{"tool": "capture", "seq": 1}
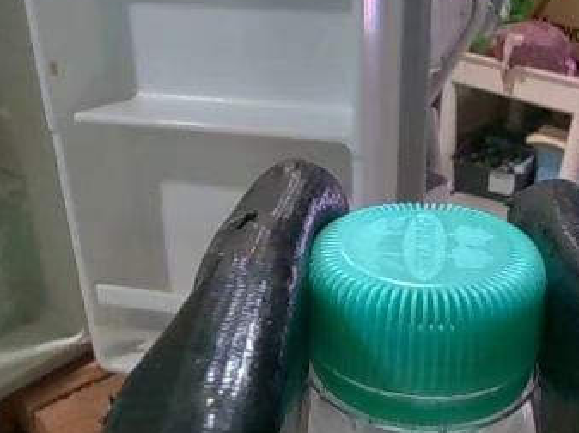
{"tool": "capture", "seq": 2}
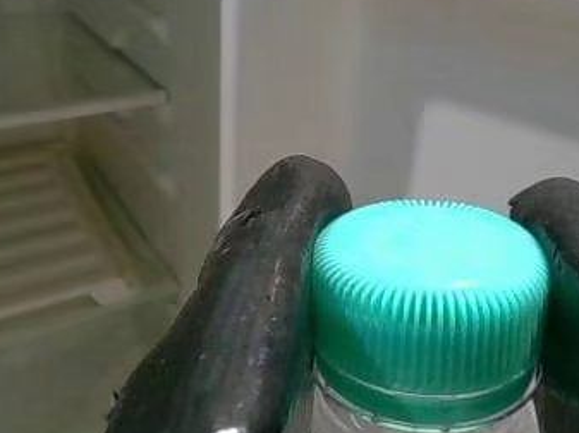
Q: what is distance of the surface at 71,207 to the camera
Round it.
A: 66 cm
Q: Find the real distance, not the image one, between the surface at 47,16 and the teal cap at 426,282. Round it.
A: 70 cm
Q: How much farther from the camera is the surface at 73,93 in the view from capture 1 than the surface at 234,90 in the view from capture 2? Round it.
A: 47 cm
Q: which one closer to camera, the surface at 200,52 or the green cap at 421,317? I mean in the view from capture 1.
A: the green cap at 421,317
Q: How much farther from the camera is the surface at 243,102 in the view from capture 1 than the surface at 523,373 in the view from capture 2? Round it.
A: 69 cm
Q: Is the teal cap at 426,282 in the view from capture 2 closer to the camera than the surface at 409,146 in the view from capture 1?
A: yes
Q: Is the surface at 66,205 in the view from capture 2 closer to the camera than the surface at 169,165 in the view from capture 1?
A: yes
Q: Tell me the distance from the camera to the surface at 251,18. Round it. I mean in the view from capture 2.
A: 29 cm
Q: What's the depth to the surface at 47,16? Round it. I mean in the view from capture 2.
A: 70 cm
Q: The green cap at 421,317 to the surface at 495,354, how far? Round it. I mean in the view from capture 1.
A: 1 cm
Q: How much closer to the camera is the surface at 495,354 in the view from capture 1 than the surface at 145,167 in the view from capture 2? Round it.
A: 53 cm
